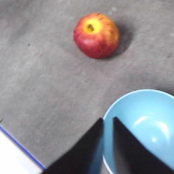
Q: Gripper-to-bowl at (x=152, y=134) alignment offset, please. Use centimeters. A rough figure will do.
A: Jog 6cm to the right and 12cm down.
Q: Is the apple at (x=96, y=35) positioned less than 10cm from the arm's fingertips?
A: no
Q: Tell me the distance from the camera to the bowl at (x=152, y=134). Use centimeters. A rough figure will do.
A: I'd estimate 30cm.
